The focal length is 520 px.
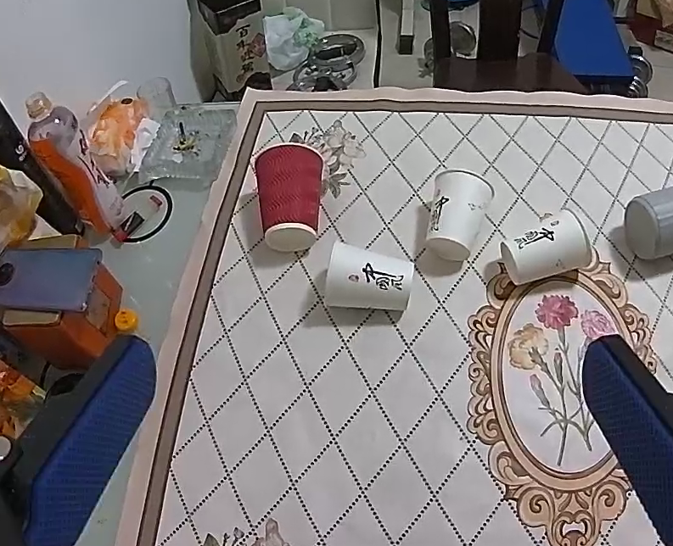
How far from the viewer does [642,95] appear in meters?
1.60

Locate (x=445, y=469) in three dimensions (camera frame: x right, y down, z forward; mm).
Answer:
(103, 197, 484)

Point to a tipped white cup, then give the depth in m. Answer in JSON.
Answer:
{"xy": [545, 247], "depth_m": 0.534}

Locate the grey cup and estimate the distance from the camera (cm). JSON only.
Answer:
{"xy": [672, 218], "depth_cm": 50.9}

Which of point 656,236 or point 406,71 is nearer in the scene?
point 656,236

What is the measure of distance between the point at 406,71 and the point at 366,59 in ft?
2.11

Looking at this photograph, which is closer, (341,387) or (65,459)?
(65,459)

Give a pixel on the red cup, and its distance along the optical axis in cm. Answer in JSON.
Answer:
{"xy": [288, 197], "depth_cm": 60.6}

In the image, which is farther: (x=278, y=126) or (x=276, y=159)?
(x=278, y=126)

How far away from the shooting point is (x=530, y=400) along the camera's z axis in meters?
0.51

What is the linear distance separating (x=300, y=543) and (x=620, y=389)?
44.6cm

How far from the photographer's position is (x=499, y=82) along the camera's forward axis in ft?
4.14

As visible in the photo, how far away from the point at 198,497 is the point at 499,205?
19.51 inches

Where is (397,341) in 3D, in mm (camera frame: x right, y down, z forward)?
(66, 75, 563)

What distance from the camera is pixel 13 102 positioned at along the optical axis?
0.59 meters

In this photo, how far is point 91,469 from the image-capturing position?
3.62 inches

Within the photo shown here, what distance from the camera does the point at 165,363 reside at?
577 mm

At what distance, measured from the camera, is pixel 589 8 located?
1.63 m

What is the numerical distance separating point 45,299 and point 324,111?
0.49 metres

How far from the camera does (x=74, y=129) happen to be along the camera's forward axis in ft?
1.81
